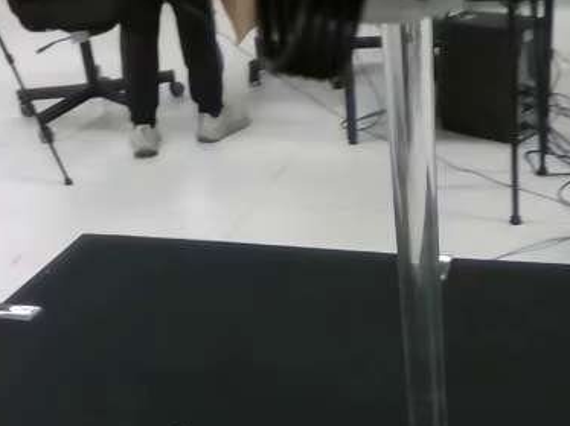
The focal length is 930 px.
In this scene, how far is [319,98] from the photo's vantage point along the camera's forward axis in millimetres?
3591

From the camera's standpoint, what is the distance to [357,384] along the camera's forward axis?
627 millimetres

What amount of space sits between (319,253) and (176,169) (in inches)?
89.52

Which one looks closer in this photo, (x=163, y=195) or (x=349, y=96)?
(x=163, y=195)

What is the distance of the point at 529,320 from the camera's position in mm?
685

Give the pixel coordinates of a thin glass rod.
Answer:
(422,355)

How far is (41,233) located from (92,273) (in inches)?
76.28

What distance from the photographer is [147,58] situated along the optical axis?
3.113m

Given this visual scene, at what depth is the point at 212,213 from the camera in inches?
106.32

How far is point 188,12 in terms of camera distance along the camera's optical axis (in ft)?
9.775

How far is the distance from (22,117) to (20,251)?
122.3 centimetres

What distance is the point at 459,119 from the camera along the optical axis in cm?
308.4

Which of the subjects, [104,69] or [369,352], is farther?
[104,69]

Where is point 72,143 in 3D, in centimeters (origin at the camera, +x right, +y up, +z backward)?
(-76.3, 24.9, -334.3)

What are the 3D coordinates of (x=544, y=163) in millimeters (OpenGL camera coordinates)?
(783, 148, -2861)

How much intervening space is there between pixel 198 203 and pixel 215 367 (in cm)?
212.9

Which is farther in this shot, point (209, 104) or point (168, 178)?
point (209, 104)

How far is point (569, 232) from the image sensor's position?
2456 millimetres
